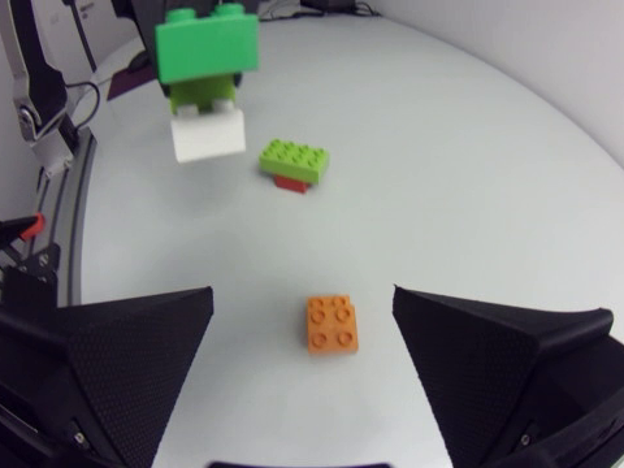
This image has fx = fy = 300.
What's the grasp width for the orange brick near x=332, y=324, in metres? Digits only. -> 0.031
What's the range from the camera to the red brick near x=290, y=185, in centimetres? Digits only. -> 30.4
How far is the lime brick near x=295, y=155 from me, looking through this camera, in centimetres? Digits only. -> 28.1
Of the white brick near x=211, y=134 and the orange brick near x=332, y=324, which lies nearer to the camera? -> white brick
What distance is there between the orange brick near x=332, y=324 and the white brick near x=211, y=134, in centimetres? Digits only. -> 13.3
